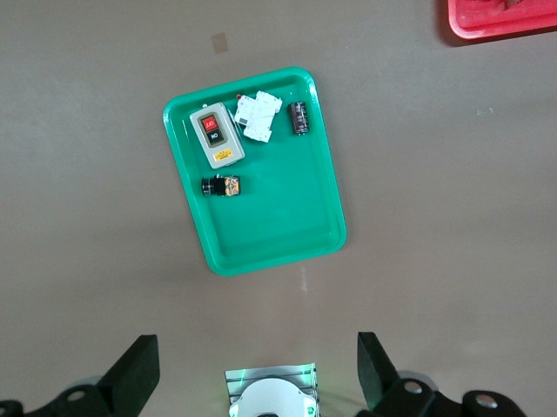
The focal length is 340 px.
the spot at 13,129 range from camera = 601 millimetres
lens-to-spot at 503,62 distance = 572 millimetres
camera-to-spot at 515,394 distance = 720 millimetres
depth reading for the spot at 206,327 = 688 millimetres
